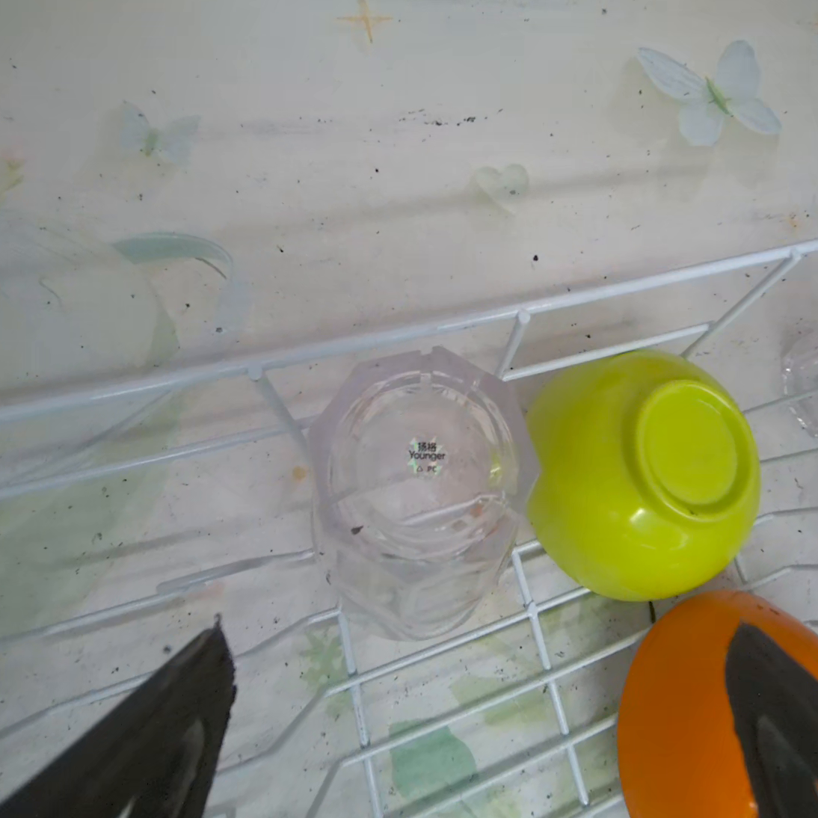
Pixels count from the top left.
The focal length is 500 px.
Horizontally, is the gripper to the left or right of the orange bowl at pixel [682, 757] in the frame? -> left
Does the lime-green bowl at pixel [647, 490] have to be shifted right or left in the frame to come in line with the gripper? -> left
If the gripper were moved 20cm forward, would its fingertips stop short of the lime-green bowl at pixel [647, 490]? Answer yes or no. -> No
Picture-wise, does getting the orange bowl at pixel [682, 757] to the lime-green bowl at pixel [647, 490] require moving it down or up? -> up
